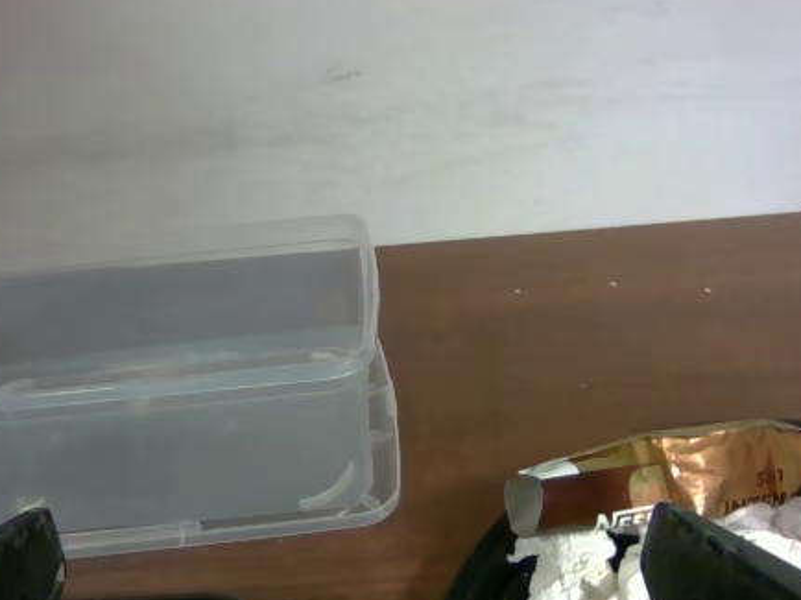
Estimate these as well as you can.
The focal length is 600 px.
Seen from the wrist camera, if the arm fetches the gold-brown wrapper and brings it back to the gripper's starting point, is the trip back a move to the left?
yes
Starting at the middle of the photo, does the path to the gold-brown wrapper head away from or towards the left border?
away from
